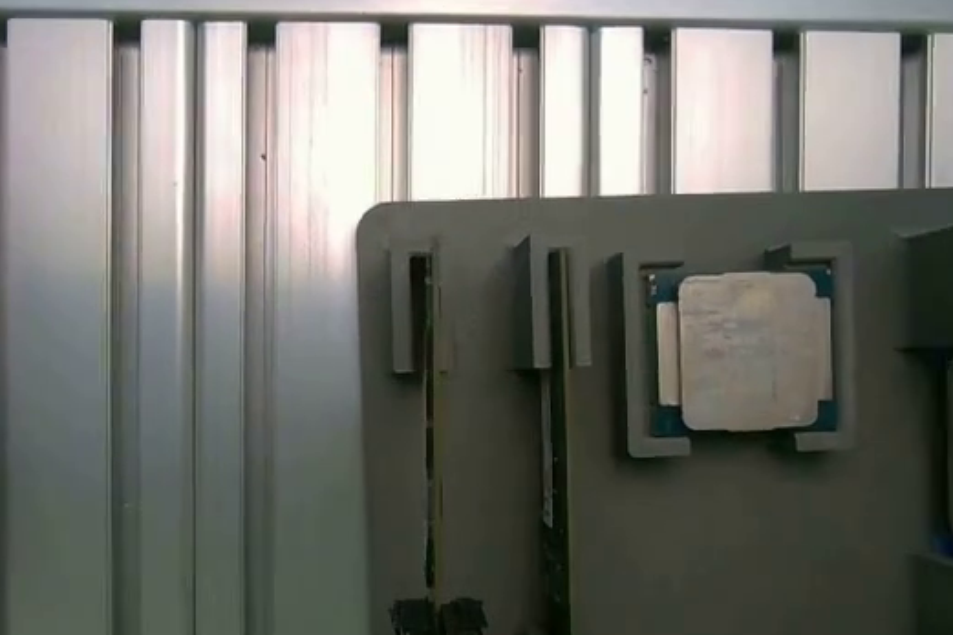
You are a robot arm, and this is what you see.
Find the true width of the square silver processor. Measure in centimetres. Return JSON.

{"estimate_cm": 4.2}

What distance separates the grey parts tray from the camera? Measure in centimetres. Return JSON.

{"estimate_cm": 21.0}

